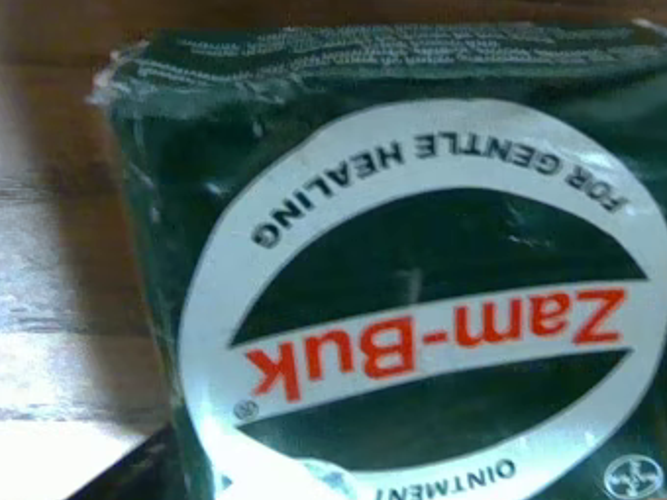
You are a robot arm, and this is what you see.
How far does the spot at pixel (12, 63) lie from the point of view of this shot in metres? 0.079 metres
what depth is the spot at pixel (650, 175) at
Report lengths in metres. 0.066 metres
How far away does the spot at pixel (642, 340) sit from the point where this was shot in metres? 0.074 metres
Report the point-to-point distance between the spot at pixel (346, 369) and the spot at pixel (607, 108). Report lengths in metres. 0.040 metres
